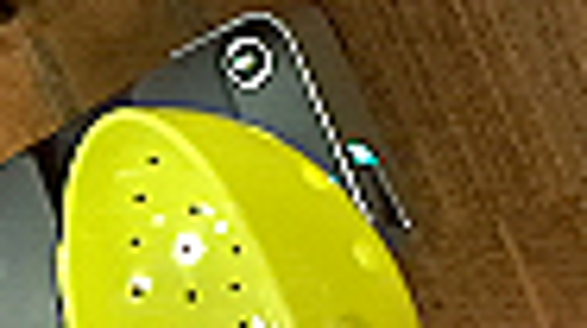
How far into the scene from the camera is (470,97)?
0.841 meters

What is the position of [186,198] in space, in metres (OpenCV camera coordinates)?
(-0.039, 0.013, 0.205)

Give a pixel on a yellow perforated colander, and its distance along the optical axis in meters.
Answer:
(205, 312), 0.206 meters

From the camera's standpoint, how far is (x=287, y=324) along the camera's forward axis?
124 mm

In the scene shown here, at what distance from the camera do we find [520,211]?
2.771ft

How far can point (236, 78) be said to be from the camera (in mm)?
661

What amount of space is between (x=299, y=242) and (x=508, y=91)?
75.9 centimetres

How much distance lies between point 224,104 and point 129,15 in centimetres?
45.1

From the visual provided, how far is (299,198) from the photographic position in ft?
0.484

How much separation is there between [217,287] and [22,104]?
107.6 cm

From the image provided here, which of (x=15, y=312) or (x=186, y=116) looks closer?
(x=186, y=116)

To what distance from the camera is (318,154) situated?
0.630 metres

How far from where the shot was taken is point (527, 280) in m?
0.858

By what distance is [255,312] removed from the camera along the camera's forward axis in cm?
20.2

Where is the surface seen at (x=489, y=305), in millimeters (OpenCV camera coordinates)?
(304, 222, 884)

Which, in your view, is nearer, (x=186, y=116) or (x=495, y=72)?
(x=186, y=116)

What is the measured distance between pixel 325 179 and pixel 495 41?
0.724 m

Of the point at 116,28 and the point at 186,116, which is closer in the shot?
the point at 186,116
